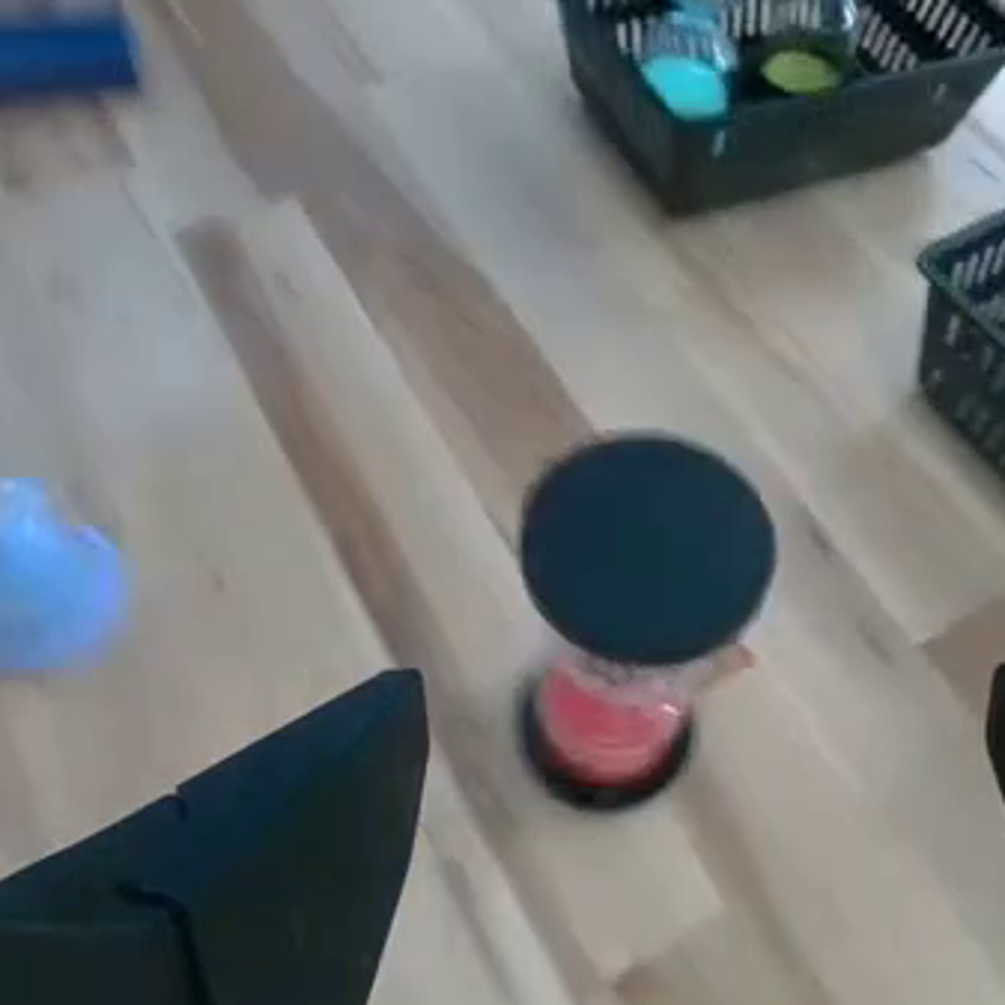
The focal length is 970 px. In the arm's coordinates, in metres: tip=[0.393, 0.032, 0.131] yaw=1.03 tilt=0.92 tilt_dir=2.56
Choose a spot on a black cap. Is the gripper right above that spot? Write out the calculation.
Black cap: pixel (648, 541)
Going straight down, the gripper lands at: (654, 931)
Gap right in the picture ≈ -0.006 m
Gap up in the picture ≈ 0.048 m
Picture right, in the arm's axes = (cos(yaw), sin(yaw)) = (cos(1.03), sin(1.03)) = (0.515, 0.857)
Picture up, in the arm's axes = (-sin(yaw), cos(yaw)) = (-0.857, 0.515)
Move = gap right × picture right + gap up × picture up = -0.006 × (0.515, 0.857) + 0.048 × (-0.857, 0.515) = (-0.044, 0.020) m
New position = tip + move = (0.393, 0.032) + (-0.044, 0.020) = (0.349, 0.052) m
Length of the move = √((-0.044)² + 0.020²) = 0.048 m
Lined up (within 0.02 m)? 0.048 ≥ 0.02, so no
